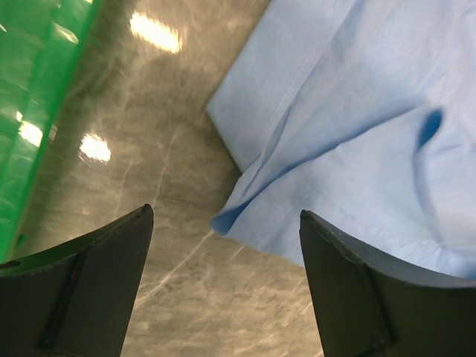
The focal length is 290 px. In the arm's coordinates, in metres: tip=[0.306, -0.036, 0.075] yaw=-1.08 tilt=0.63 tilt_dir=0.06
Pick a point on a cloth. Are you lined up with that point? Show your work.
Cloth: at (343, 109)
Spot straight below the gripper: (203, 178)
Error right in the image ≈ 0.097 m
Error up in the image ≈ 0.048 m
Image right, in the arm's axes = (cos(yaw), sin(yaw)) = (cos(-1.08), sin(-1.08)) = (0.471, -0.882)
Image up, in the arm's axes = (-sin(yaw), cos(yaw)) = (0.882, 0.471)
Move = error right × image right + error up × image up = 0.097 × (0.471, -0.882) + 0.048 × (0.882, 0.471) = (0.088, -0.063) m
Goal = tip + move = (0.306, -0.036) + (0.088, -0.063) = (0.394, -0.099) m
Length of the move = √(0.088² + (-0.063)²) = 0.108 m
Lined up (within 0.02 m)? 0.108 ≥ 0.02, so no
